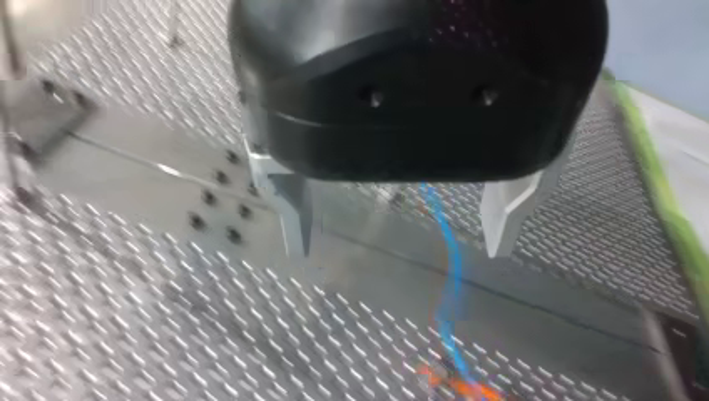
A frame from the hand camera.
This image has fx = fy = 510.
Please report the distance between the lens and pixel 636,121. Looks like 910 millimeters.
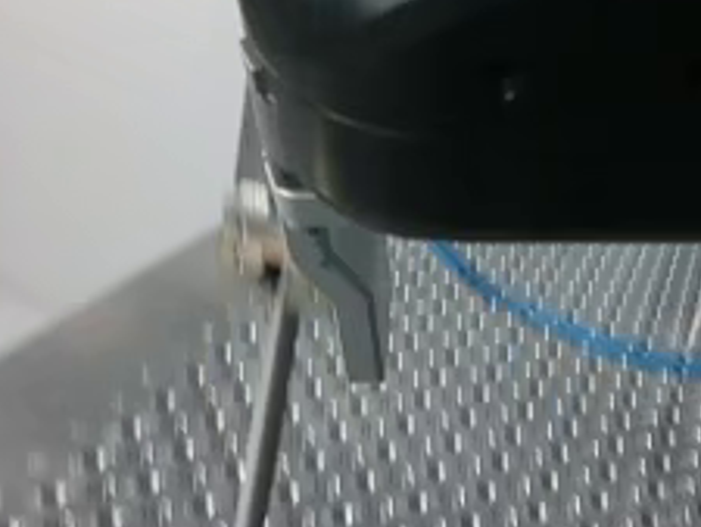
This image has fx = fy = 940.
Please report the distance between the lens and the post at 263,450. Looks like 251 millimeters.
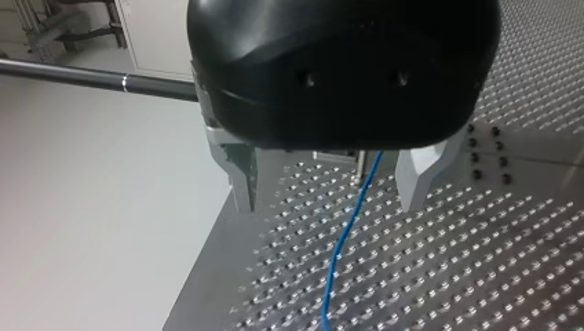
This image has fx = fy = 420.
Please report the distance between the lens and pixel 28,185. Looks like 1509 millimeters.
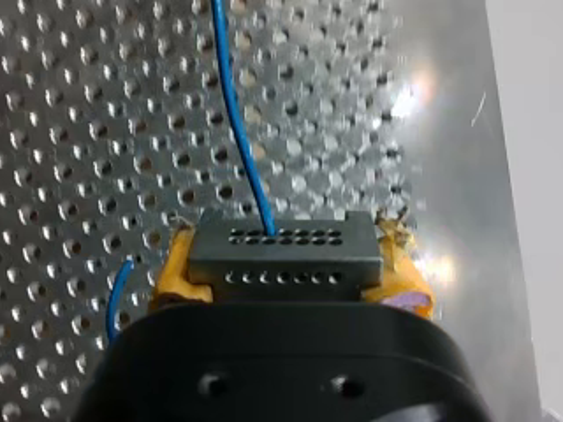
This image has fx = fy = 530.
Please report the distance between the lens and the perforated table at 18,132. Looks like 274 millimeters.
